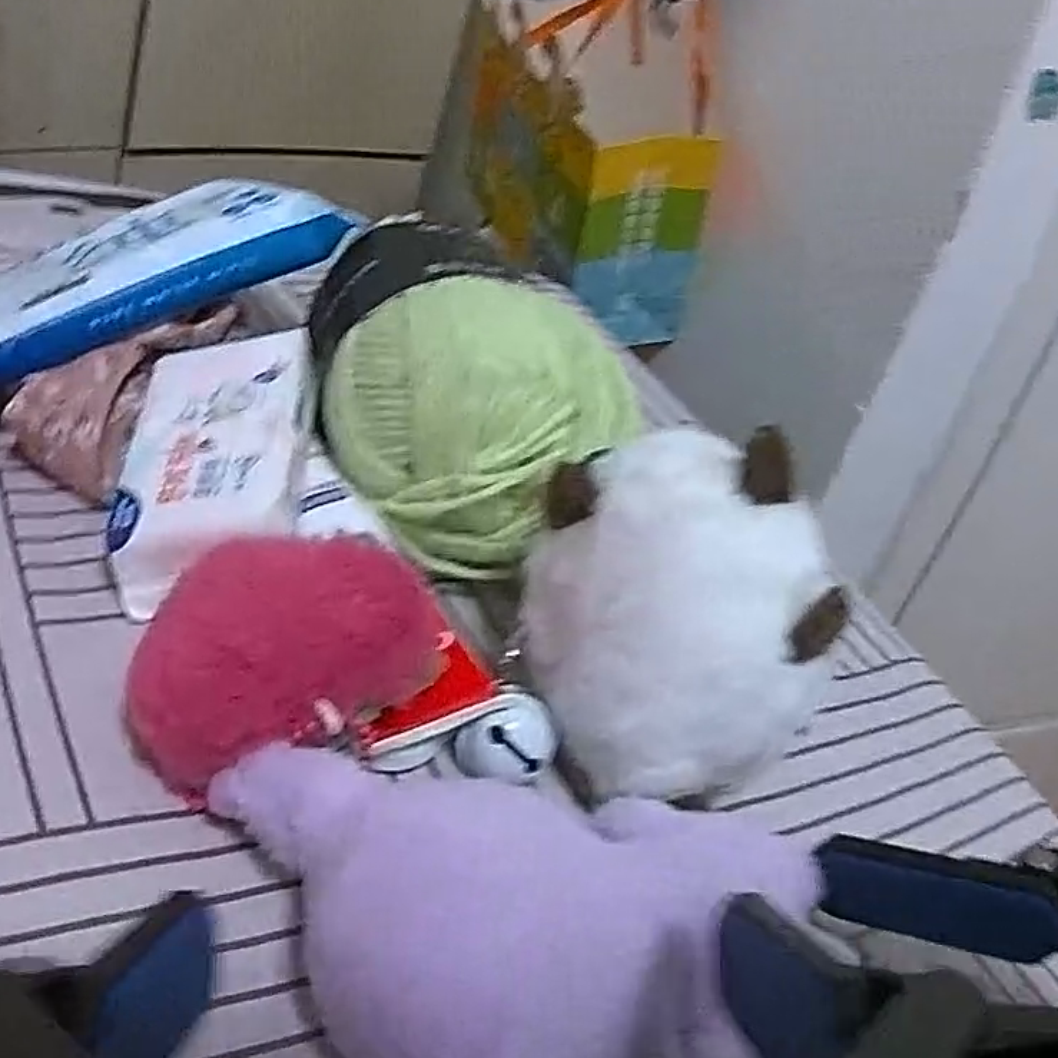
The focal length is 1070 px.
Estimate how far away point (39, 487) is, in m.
0.27
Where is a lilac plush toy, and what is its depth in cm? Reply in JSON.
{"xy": [503, 925], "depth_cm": 15.7}
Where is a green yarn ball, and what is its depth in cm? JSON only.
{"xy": [474, 424], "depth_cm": 25.3}
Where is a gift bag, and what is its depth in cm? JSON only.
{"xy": [589, 195], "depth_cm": 68.5}
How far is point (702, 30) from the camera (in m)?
0.70
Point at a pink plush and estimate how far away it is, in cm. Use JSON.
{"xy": [274, 653], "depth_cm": 19.9}
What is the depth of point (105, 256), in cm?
28.2
